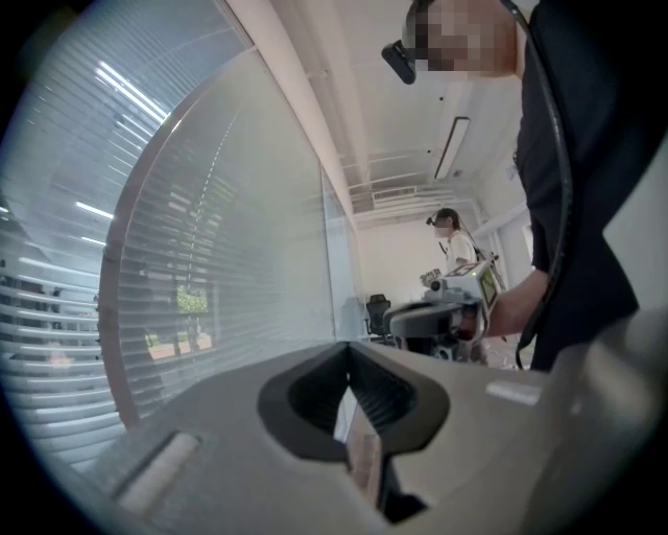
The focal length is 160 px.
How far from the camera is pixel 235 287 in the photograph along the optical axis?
14.36 inches

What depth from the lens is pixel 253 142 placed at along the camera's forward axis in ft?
1.510

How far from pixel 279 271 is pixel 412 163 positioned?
3041 millimetres

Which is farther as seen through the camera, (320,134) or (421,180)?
(421,180)

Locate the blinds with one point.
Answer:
[188,260]

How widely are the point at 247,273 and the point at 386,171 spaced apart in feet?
10.061

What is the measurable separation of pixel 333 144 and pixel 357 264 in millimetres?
1984

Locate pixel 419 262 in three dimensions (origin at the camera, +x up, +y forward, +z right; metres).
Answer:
(0.038, 2.946, 1.592)

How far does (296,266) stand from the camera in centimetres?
70.0

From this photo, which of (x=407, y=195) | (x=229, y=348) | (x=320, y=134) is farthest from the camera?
(x=407, y=195)

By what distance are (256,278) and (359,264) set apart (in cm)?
259.1

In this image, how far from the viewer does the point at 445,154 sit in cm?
156.9

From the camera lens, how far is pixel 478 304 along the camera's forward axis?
0.162m

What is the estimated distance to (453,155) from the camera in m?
1.553

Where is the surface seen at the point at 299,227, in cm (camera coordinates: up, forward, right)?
(18.8, 76.8, -20.0)

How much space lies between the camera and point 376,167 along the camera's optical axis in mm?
2561

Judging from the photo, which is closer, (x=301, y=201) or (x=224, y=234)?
(x=224, y=234)

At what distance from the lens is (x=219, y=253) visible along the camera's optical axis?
32.9cm
